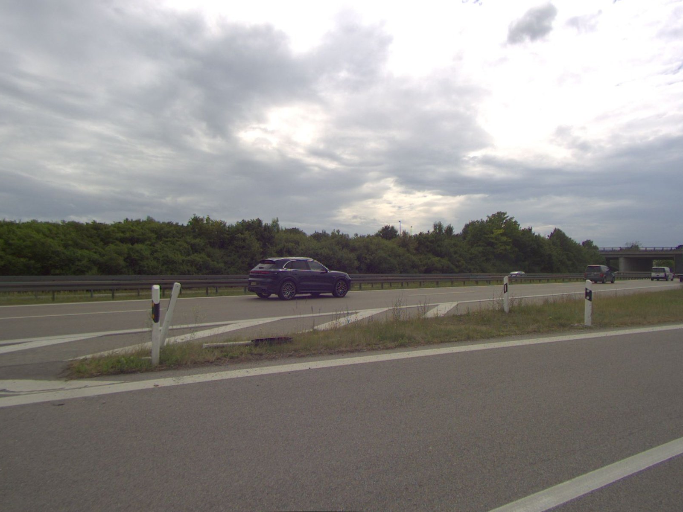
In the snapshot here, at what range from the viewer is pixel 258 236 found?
45435mm

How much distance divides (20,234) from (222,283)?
962 inches

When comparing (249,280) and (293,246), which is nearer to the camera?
(249,280)

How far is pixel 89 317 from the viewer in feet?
32.1

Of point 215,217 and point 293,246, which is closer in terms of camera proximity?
point 215,217

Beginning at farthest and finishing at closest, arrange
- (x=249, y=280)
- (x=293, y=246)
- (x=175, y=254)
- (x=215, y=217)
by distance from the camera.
(x=293, y=246), (x=215, y=217), (x=175, y=254), (x=249, y=280)

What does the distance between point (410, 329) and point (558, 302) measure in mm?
8391

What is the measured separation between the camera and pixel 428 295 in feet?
59.4

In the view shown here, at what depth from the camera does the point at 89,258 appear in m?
31.6

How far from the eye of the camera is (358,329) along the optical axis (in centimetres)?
788

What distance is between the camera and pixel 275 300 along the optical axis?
15044 millimetres

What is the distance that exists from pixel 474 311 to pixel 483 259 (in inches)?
2667

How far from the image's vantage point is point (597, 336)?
8.52 meters

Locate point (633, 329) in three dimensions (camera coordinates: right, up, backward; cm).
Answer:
(636, -154, -954)

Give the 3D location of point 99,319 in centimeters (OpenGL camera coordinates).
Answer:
(-562, -142, -946)

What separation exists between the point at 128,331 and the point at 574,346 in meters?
8.13

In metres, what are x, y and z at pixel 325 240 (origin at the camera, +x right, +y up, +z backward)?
(-2.06, 1.89, -52.19)

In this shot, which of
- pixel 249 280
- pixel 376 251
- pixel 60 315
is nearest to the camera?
pixel 60 315

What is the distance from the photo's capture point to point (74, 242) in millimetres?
32802

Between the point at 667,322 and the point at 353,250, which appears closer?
the point at 667,322

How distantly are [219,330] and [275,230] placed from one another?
1771 inches

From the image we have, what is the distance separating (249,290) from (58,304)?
6.13m

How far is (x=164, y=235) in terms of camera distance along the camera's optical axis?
38.3m
